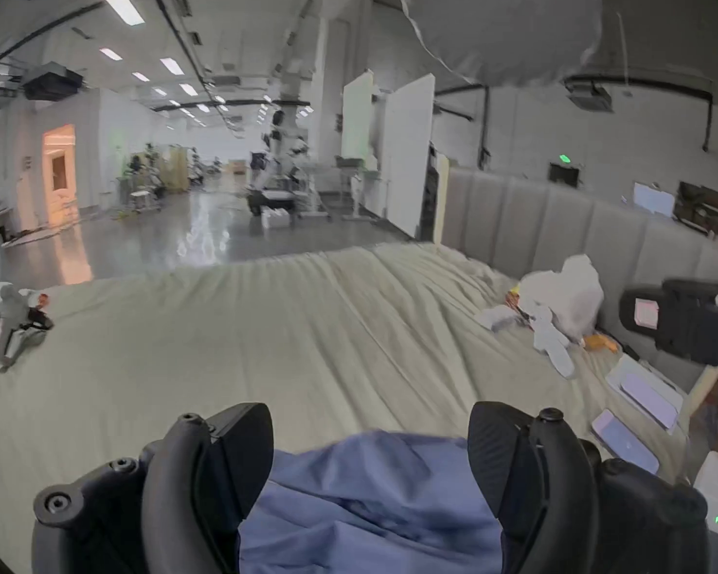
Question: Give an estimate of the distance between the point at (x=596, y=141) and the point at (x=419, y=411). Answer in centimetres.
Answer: 700.5 centimetres

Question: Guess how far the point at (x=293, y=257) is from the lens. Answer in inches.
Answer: About 36.4 inches.

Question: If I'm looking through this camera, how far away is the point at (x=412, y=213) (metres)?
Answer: Somewhere near 2.883 metres.

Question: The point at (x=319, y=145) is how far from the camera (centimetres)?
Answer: 507.9 centimetres from the camera.

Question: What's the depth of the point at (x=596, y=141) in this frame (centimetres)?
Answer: About 391.5 centimetres.

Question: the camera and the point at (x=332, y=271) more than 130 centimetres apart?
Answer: no

